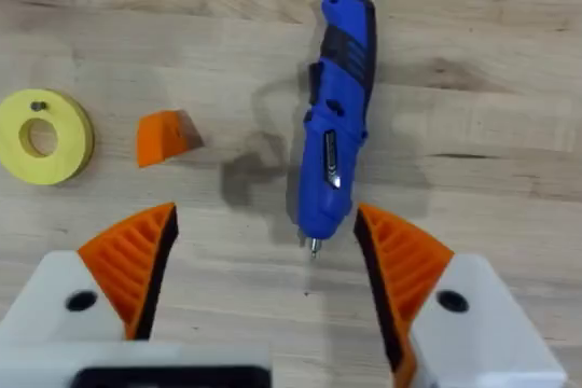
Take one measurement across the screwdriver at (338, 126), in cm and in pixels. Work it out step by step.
Real size ≈ 5.4 cm
Edge pixels: (303, 123), (366, 129)
Apparent size = √((366 − 303)² + (129 − 123)²) = 63 px
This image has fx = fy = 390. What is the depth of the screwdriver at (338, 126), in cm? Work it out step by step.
Depth = focal length × real size / apparent size = 390 × 5.4 / 63 = 33.4 cm
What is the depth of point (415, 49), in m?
0.35
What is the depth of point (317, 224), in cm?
34.2
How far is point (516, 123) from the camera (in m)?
0.36
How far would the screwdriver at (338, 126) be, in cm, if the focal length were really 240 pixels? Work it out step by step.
Depth = focal length × real size / apparent size = 240 × 5.4 / 63 = 20.6 cm
